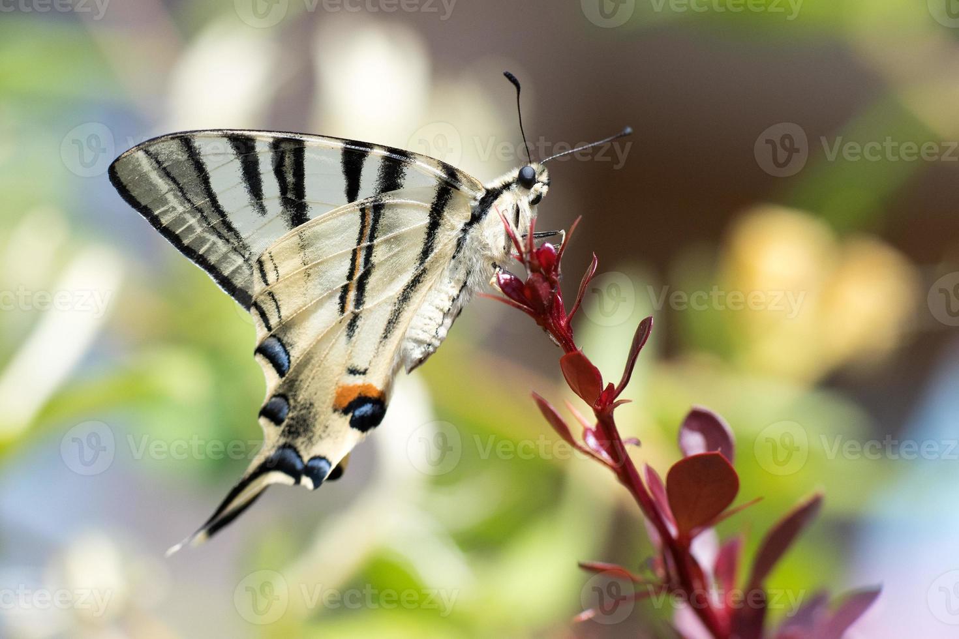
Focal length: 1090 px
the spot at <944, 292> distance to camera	7 in
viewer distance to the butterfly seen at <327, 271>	5 in
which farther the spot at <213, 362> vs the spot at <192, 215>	the spot at <213, 362>
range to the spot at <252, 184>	5 in
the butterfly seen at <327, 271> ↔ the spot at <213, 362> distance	2 in
